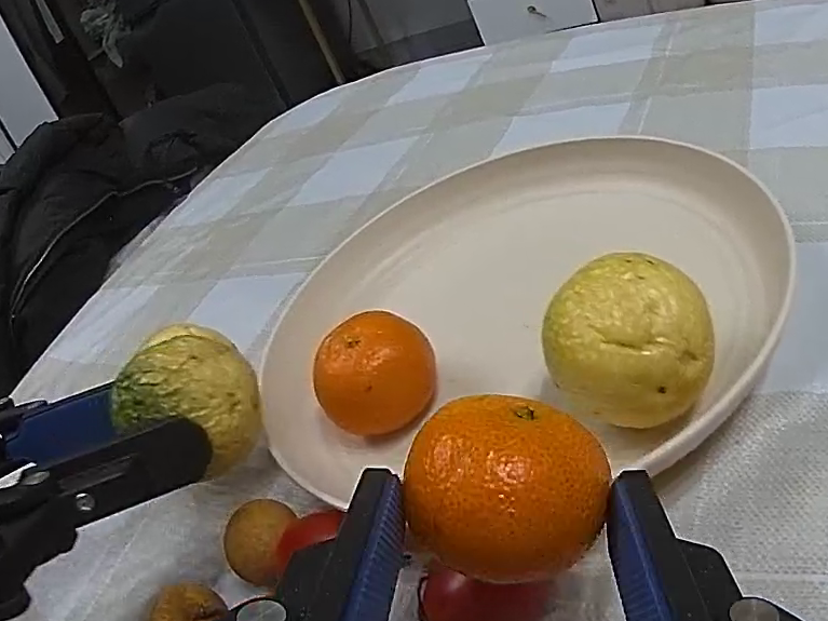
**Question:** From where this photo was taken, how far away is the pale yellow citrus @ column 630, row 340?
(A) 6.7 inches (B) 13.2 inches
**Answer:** (A) 6.7 inches

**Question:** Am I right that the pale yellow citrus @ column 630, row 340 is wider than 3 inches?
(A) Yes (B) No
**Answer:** (B) No

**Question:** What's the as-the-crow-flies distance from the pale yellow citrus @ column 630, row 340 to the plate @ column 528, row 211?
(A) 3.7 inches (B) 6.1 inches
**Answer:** (B) 6.1 inches

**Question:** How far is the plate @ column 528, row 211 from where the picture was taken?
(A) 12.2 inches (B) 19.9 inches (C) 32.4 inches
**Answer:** (A) 12.2 inches

